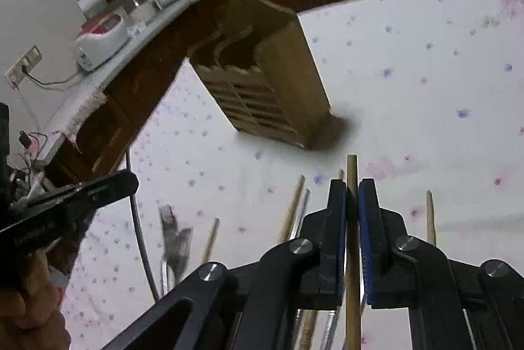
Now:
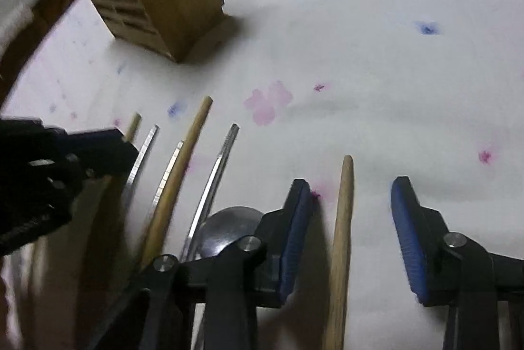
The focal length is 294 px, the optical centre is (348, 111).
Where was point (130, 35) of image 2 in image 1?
[260, 130]
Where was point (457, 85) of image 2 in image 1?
[481, 145]
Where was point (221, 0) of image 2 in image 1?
[329, 105]
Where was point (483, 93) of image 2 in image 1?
[496, 147]
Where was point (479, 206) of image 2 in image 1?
[497, 205]
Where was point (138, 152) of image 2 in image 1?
[297, 206]
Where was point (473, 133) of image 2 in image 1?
[491, 170]
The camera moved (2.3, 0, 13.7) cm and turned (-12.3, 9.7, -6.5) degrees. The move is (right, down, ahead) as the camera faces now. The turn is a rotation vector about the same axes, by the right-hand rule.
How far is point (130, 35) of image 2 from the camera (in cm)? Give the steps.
Match in image 1: (260, 130)
Lens distortion: too large to triangulate
Estimated depth ≈ 20.2 cm
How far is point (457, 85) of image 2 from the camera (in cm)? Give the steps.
Match in image 1: (481, 145)
Lens distortion: too large to triangulate
Estimated depth ≈ 15.5 cm
